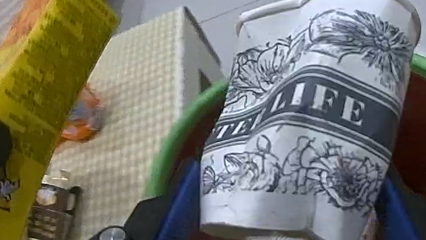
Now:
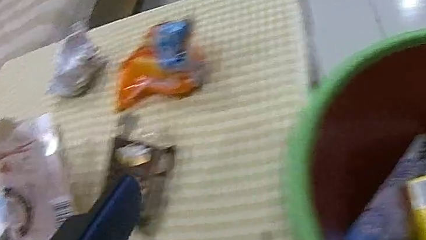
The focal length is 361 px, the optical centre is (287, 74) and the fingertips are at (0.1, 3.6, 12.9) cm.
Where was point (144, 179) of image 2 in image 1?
[54, 217]
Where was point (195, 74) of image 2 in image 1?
[91, 120]
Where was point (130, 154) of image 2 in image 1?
[44, 196]
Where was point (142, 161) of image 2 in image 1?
[52, 202]
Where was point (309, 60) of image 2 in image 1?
[185, 95]
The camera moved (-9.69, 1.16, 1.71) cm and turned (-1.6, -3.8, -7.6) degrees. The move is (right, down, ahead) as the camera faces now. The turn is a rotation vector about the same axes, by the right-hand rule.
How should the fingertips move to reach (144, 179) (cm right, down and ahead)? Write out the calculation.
In image 1: (54, 217)
Lens distortion: too large to triangulate
Depth by eye: about 26.1 cm
Right of the camera: about -11.3 cm
Down from the camera: about 8.3 cm
From the fingertips = (right, down, depth) - fingertips = (-11.3, 8.3, 26.1) - (0.1, 3.6, 12.9) = (-11.4, 4.7, 13.2) cm
Between the fingers? no
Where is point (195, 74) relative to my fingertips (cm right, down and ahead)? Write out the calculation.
In image 1: (91, 120)
Lens distortion: too large to triangulate
Depth by eye: about 32.4 cm
Right of the camera = (x - centre x) * depth / focal length = (195 - 287) * 32.4 / 361 = -8.3 cm
Down from the camera = (y - centre y) * depth / focal length = (74 - 74) * 32.4 / 361 = 0.0 cm
From the fingertips = (right, down, depth) - fingertips = (-8.3, 0.0, 32.4) - (0.1, 3.6, 12.9) = (-8.4, -3.6, 19.5) cm
Between the fingers? no
